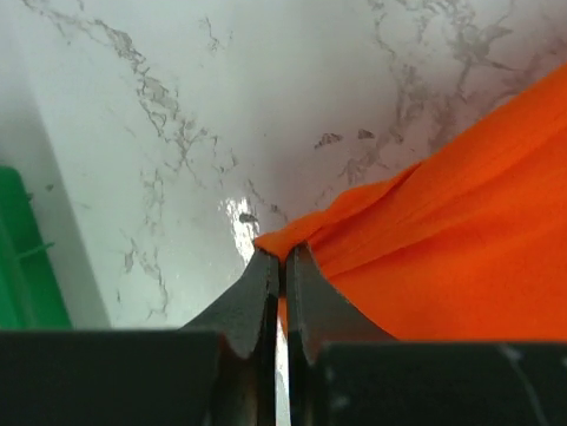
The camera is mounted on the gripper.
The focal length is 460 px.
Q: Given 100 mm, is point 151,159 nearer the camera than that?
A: no
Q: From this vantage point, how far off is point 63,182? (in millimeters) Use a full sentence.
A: The estimated depth of point 63,182 from the camera is 260 mm.
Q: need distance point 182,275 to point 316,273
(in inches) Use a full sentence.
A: The vector from point 182,275 to point 316,273 has a length of 6.6 in.
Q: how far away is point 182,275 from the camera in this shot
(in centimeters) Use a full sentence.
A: Point 182,275 sits 26.5 cm from the camera.
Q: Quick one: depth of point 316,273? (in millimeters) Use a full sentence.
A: Point 316,273 has a depth from the camera of 111 mm.
